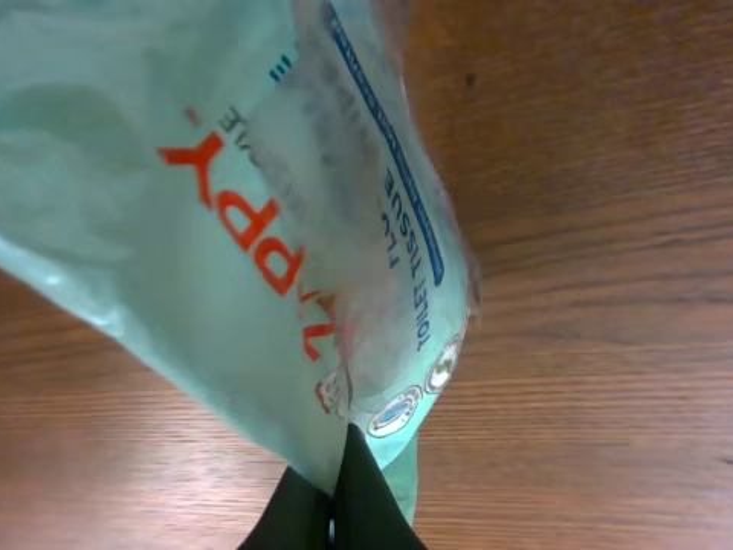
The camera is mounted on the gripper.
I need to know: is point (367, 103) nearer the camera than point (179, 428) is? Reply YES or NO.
YES

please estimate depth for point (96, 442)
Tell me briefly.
It's roughly 20.3 cm from the lens.

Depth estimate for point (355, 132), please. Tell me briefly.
The camera is 8.8 cm from point (355, 132).

